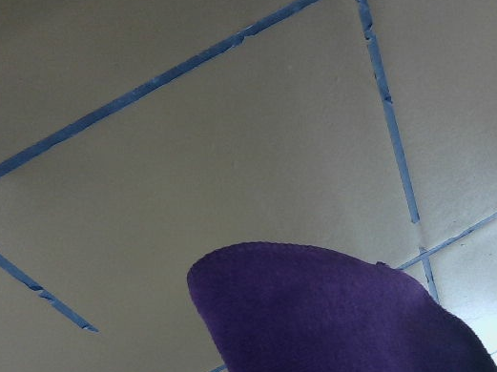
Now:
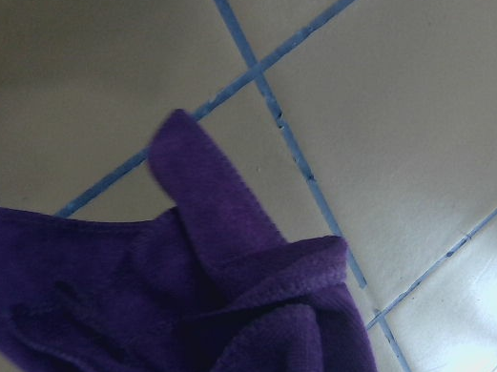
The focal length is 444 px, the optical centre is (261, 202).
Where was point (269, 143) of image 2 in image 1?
[353, 54]
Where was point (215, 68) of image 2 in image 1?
out of view
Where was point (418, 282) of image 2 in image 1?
[470, 230]
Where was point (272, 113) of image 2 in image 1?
[362, 21]
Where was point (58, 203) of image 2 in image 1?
[146, 78]
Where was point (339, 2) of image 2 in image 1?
out of view
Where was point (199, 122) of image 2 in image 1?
[289, 19]
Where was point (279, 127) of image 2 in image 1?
[367, 38]
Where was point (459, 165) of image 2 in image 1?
out of view
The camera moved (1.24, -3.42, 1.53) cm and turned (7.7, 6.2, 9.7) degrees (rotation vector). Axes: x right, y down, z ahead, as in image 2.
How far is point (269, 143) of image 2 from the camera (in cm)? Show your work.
Match in image 1: (353, 54)
Lens distortion: small
Corrected for the turn = (353, 54) rotated by (-7.7, -6.2, -9.7) degrees = (282, 110)
Disparity in y = 110 - 143 = -33 px
Pixels from centre = 110 - 202 = -92 px
Depth = (focal length × move down - pixels from centre × move ahead) / disparity = (444 × (-3.42) - (-92) × 1.53) / (-33) = (-1518.48 - (-140.76)) / (-33) = -1377.72 / (-33) = 41.7 cm
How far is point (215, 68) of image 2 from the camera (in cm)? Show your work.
Match in image 1: out of view, so can't triangulate
Depth by eye ≈ 36.3 cm
